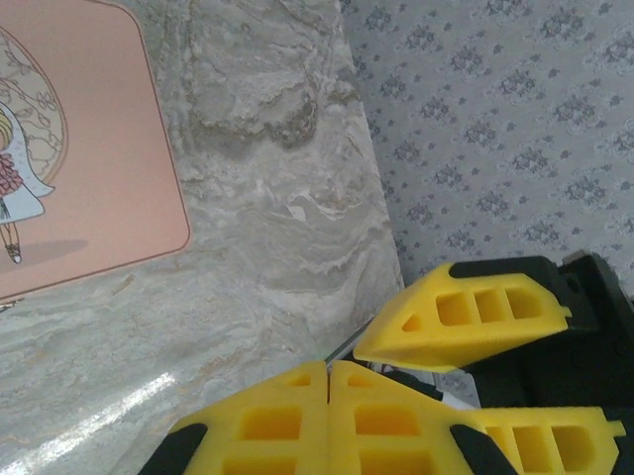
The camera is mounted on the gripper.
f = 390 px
Operator: Which lies at a shorter distance from the camera: point (605, 424) or point (523, 217)?
Robot: Point (605, 424)
Operator: Estimate how far point (483, 232) lies from point (606, 355) in the physical scene.
Robot: 571 millimeters
Operator: farther from camera: point (483, 232) or point (606, 355)?
Robot: Point (483, 232)
Operator: Using depth, how far is point (605, 424) from point (196, 286)?
Robot: 350 millimeters
Operator: How far is point (196, 286) from me, looking through this camera?
Robot: 390 millimeters
Operator: camera-to-point (294, 168) minus camera-to-point (83, 450)?
Robot: 215 millimeters
Operator: Determine the distance from point (523, 217) to point (83, 450).
Robot: 634 millimeters
